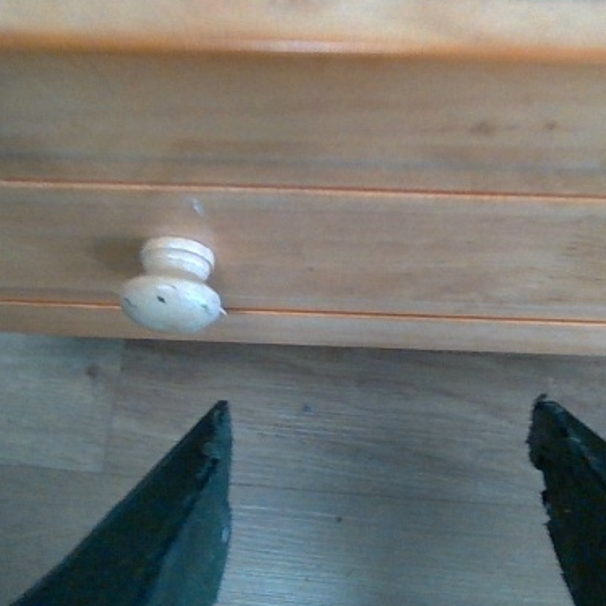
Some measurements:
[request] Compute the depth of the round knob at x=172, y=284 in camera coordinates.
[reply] Roughly 15.0 centimetres.
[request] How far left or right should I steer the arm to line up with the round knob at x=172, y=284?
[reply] Left 4.3 centimetres.
